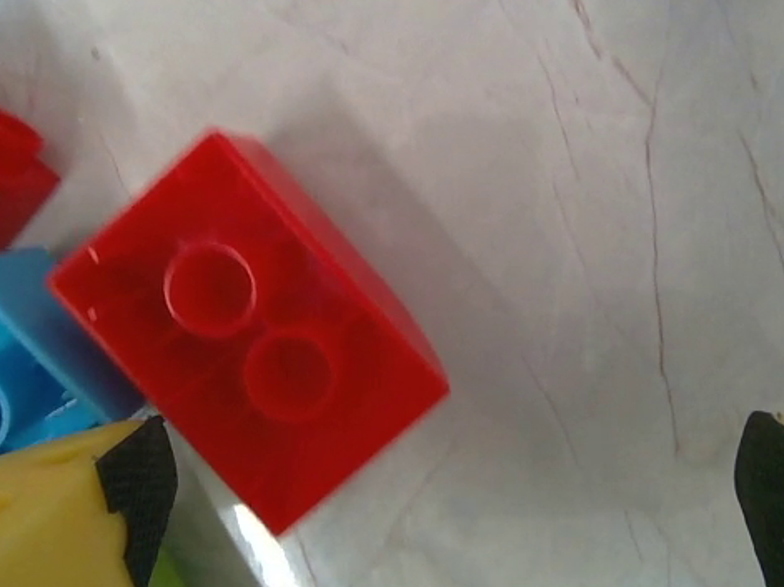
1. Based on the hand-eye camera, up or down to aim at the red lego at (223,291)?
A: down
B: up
B: up
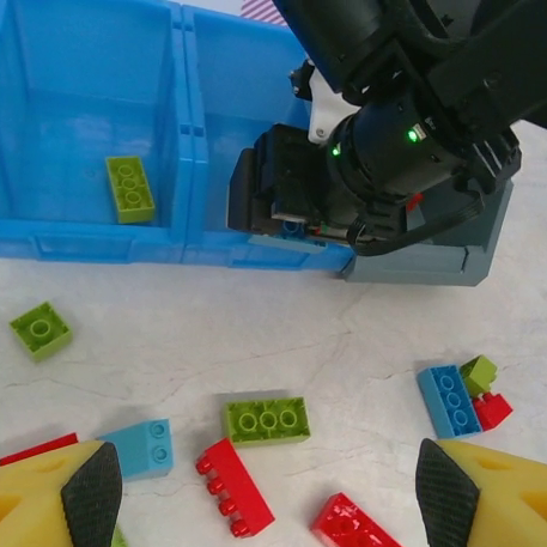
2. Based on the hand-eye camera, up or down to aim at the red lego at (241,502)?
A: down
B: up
A: down
